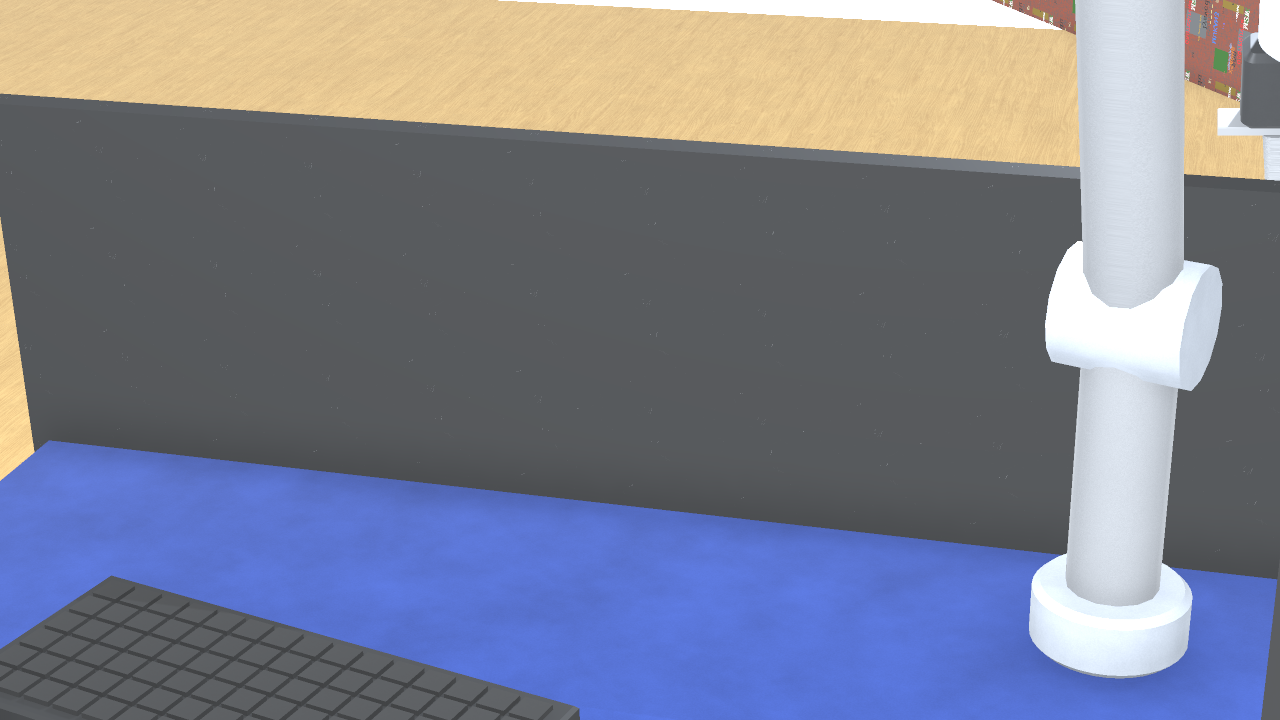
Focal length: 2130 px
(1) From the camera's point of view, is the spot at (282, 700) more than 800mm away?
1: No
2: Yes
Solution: 2
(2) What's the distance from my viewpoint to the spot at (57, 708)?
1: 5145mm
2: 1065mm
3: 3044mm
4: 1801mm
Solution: 2
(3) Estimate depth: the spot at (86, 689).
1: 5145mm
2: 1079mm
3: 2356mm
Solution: 2
